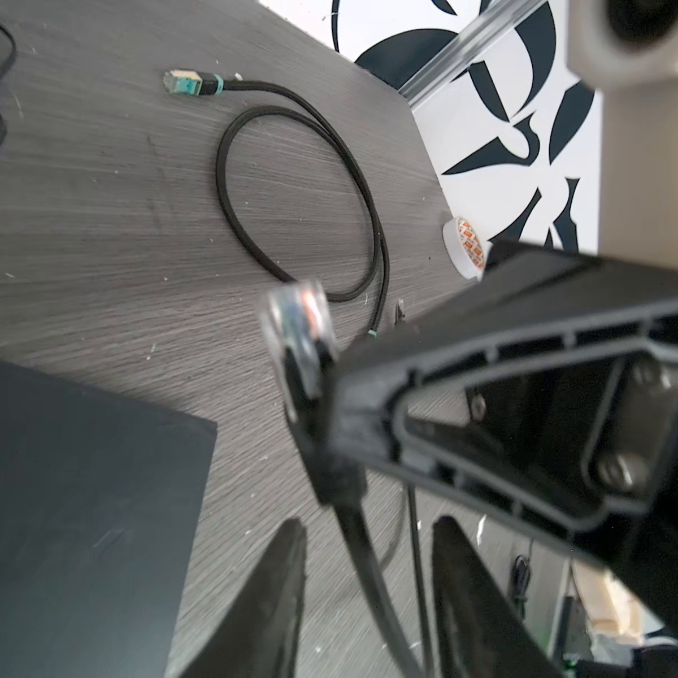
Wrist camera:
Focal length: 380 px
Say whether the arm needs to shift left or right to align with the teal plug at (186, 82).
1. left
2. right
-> 1.
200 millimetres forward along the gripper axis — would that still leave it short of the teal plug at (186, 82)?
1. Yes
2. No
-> 1.
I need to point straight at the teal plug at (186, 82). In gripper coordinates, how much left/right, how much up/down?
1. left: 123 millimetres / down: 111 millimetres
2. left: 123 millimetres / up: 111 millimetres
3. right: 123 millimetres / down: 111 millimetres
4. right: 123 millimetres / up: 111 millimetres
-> 2.
